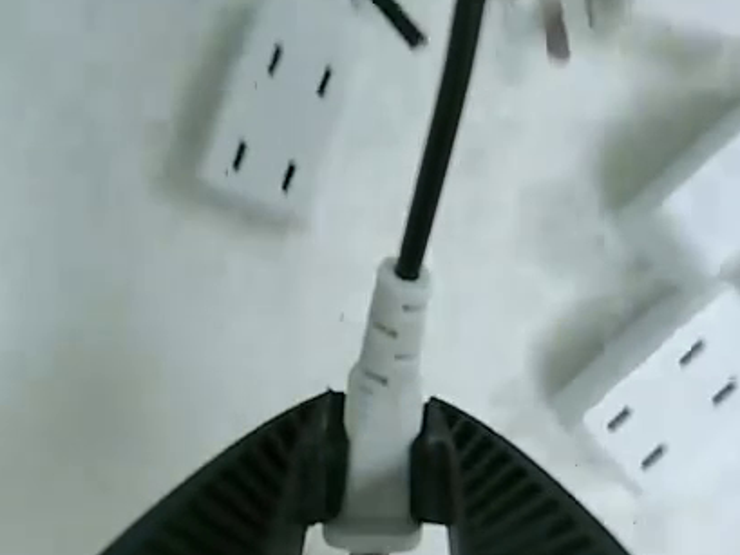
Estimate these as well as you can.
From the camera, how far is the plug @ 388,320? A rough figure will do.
12 centimeters

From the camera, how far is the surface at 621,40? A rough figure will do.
20 centimeters

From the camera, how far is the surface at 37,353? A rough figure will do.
22 centimeters

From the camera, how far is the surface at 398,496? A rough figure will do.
12 centimeters

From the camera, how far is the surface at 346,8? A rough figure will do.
21 centimeters

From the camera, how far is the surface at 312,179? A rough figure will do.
21 centimeters

